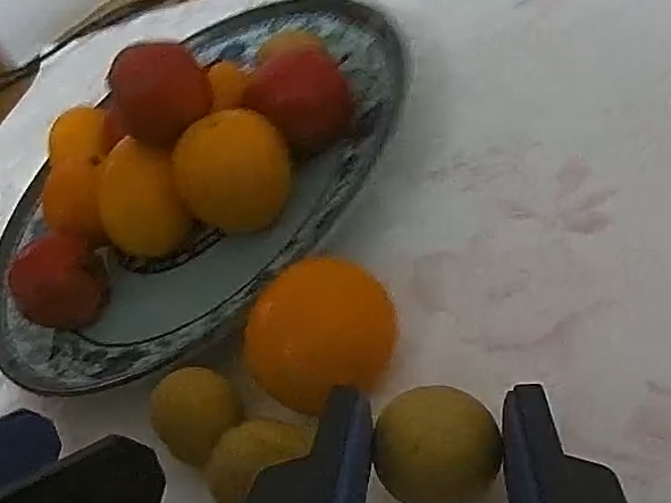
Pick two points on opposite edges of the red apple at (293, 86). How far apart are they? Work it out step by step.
True size: about 3.1 cm
Edge pixels: (267, 60), (341, 134)
Size in the image = sqrt((341 - 267)^2 + (134 - 60)^2) = 105 px
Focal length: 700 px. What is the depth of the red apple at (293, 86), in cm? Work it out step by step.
Distance = focal length * true size / size in the image = 700 * 3.1 / 105 = 20.7 cm
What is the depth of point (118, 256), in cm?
22.1
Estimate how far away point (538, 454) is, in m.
0.098
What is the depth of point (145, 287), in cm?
20.5
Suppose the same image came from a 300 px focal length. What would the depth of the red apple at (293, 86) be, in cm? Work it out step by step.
Distance = focal length * true size / size in the image = 300 * 3.1 / 105 = 8.9 cm
